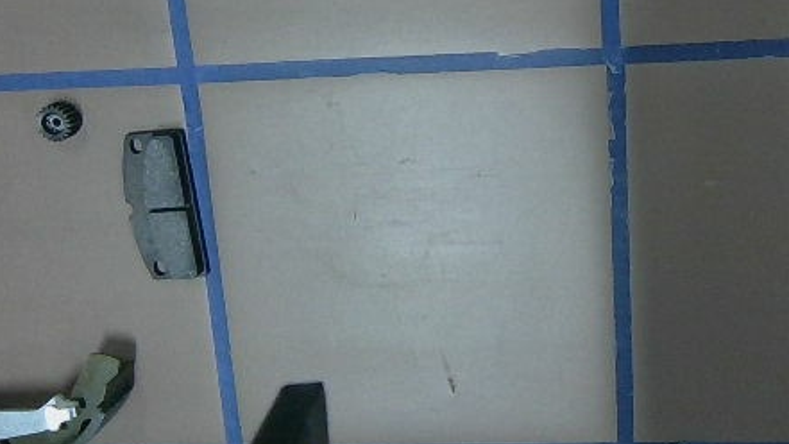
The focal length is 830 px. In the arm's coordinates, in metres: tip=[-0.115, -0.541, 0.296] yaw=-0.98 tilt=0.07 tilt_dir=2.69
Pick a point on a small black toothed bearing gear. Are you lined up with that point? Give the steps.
Small black toothed bearing gear: at (61, 119)
Going straight down, the gripper lands at: (571, 120)
Offset right in the image ≈ -0.291 m
Offset up in the image ≈ 0.004 m
Image right, in the arm's axes = (cos(yaw), sin(yaw)) = (cos(-0.98), sin(-0.98)) = (0.557, -0.830)
Image up, in the arm's axes = (-sin(yaw), cos(yaw)) = (0.830, 0.557)
Move = offset right * image right + offset up * image up = -0.291 * (0.557, -0.830) + 0.004 * (0.830, 0.557) = (-0.159, 0.244) m
New position = tip + move = (-0.115, -0.541) + (-0.159, 0.244) = (-0.274, -0.297) m
Length of the move = sqrt((-0.159)^2 + 0.244^2) = 0.291 m
Lined up (within 0.02 m)? 0.291 >= 0.02, so no
